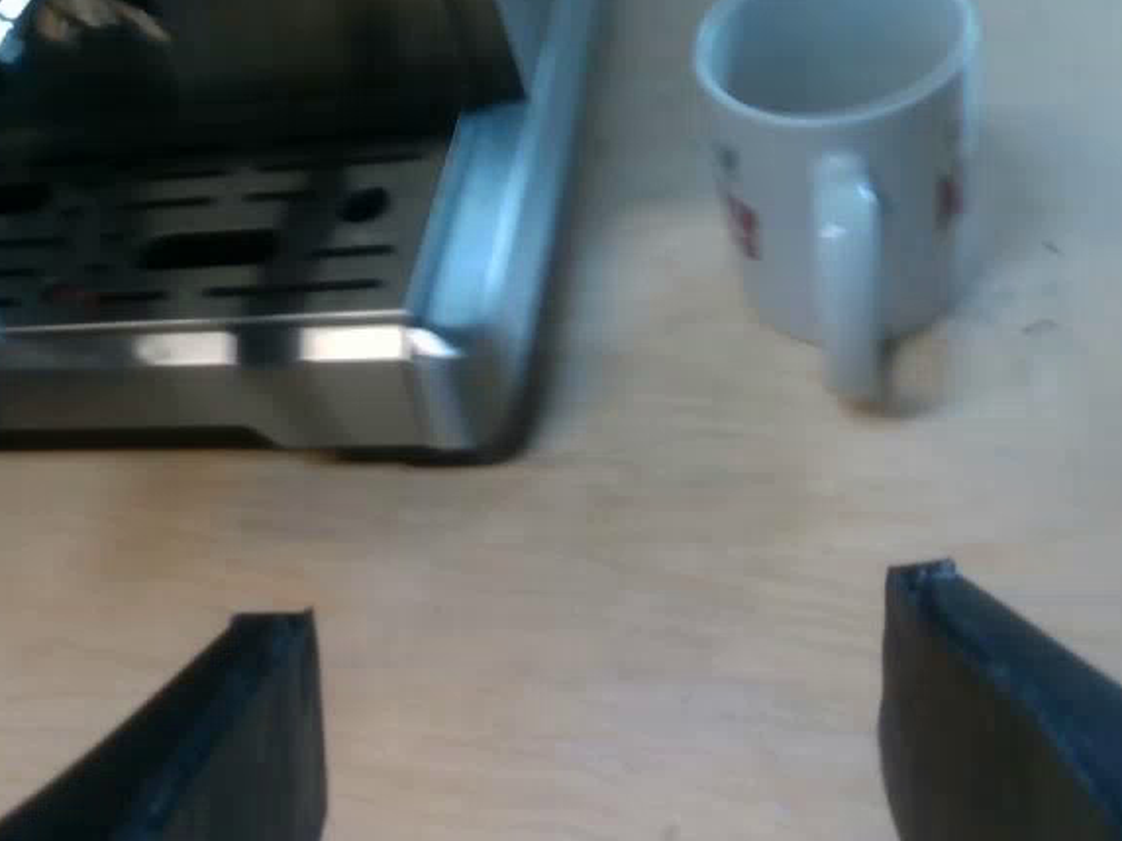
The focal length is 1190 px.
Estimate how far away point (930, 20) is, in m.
0.375
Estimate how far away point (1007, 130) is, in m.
0.455
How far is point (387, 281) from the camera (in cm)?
39.3
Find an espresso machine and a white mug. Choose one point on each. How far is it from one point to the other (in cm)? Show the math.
Espresso machine: at (269, 220), depth ≈ 42.8 cm
White mug: at (836, 63), depth ≈ 40.4 cm
Gap across the image ≈ 20.2 cm
Depth gap = 42.8 − 40.4 = 2.4 cm
Distance = √(gap across the image² + depth gap²) = √(20.2² + 2.4²) = 20.3 cm
